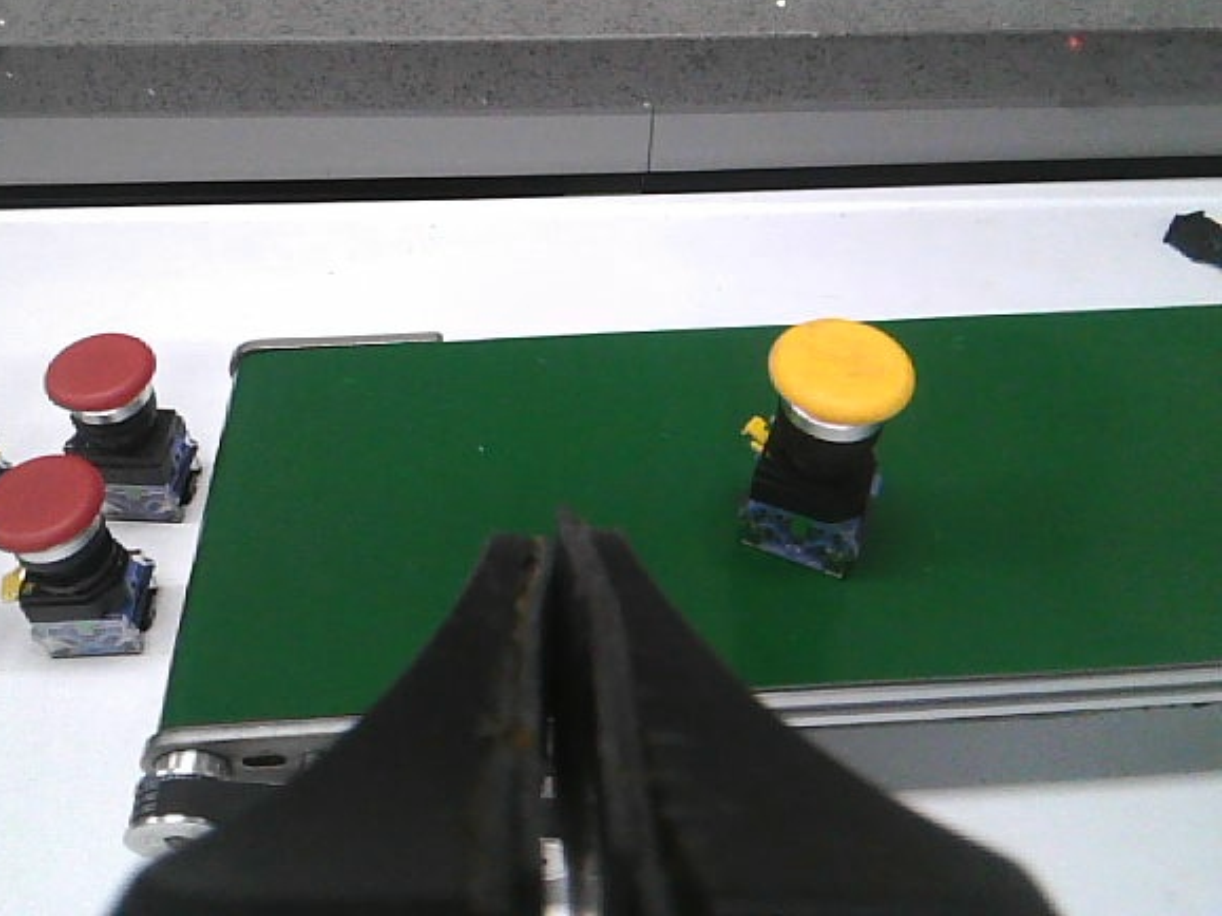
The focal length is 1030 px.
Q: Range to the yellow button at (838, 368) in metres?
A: 0.287 m
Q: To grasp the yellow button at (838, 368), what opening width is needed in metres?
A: 0.038 m
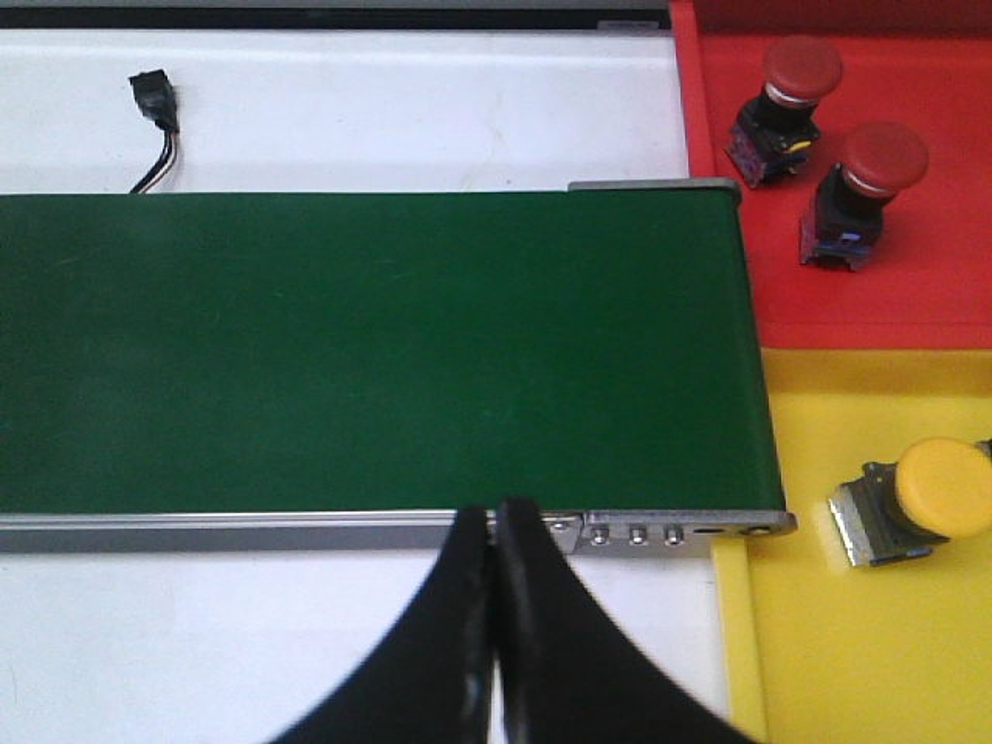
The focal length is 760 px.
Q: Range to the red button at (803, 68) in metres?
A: 0.371 m
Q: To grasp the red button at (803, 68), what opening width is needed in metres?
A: 0.036 m
